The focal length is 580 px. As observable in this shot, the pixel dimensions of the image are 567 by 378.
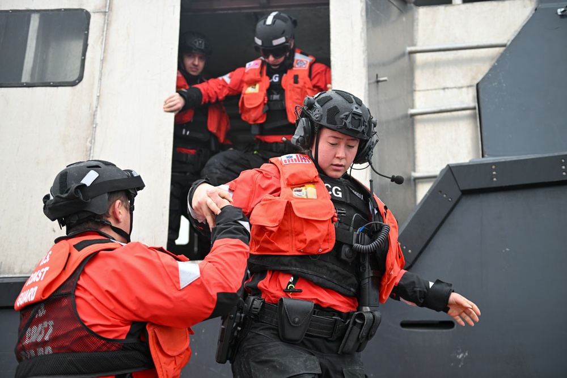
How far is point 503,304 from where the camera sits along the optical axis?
3.42 meters

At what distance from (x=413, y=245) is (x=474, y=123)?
208 centimetres

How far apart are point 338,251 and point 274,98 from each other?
284 cm

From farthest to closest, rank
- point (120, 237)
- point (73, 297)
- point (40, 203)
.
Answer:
point (40, 203)
point (120, 237)
point (73, 297)

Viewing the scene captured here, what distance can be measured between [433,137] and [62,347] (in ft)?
12.8

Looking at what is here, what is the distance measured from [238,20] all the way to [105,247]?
182 inches

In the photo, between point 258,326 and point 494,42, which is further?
point 494,42

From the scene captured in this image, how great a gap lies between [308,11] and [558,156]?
11.1ft

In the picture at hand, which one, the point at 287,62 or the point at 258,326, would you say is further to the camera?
the point at 287,62

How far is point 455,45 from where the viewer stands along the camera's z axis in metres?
5.26

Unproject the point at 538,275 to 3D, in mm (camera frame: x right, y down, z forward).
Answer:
(1515, 512, 3432)

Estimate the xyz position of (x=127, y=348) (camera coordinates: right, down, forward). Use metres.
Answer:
(-0.58, 0.59, 2.15)

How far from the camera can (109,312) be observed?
212 centimetres

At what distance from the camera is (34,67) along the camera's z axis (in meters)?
4.92

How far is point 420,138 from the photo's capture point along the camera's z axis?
17.1ft

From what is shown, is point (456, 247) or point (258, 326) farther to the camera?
point (456, 247)

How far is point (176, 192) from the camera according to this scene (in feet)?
18.1

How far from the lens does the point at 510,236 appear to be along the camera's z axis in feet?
11.5

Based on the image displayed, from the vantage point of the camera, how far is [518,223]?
351cm

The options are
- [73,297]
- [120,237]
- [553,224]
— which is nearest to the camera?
[73,297]

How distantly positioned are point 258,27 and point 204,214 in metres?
3.10

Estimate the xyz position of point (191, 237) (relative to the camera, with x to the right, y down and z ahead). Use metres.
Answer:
(-1.13, 0.60, 7.09)

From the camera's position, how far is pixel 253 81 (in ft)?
17.4
